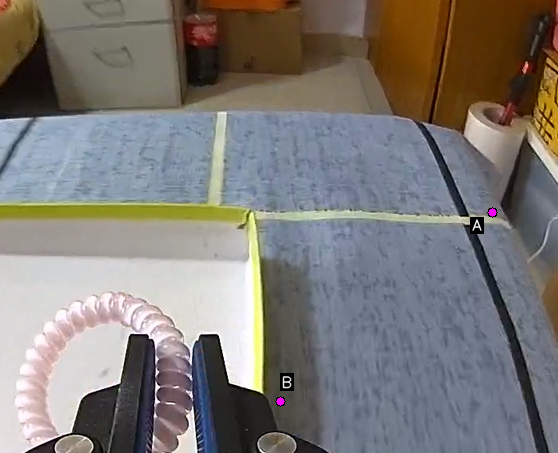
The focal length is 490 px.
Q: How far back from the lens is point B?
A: About 19.6 centimeters.
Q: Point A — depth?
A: About 29.5 centimeters.
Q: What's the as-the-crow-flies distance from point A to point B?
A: About 18.6 centimeters.
